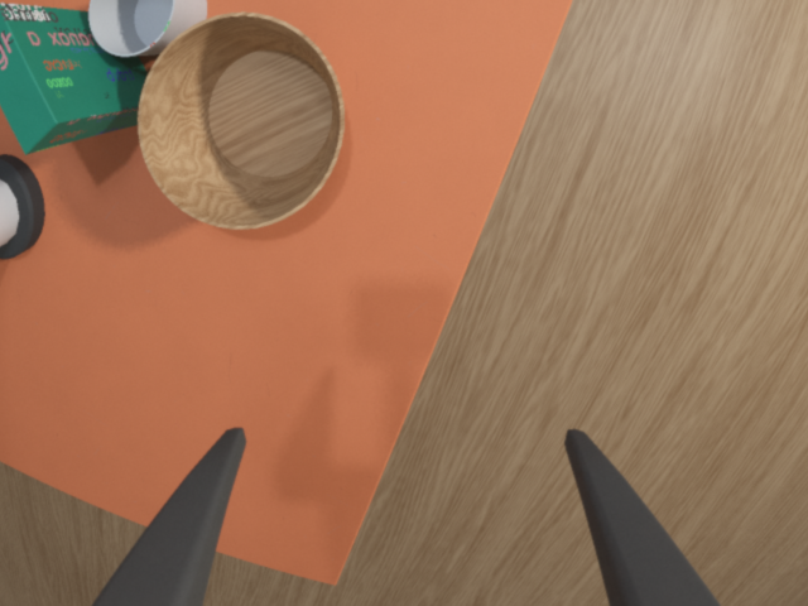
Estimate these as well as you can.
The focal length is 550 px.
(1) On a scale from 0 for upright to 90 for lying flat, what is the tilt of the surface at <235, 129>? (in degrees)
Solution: 90
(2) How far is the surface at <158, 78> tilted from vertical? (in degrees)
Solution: 8
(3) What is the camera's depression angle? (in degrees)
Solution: 67
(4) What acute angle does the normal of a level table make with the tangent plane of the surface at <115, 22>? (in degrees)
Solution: 3
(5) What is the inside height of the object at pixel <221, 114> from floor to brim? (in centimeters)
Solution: 7.3
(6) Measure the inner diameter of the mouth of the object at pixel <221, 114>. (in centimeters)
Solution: 12.3
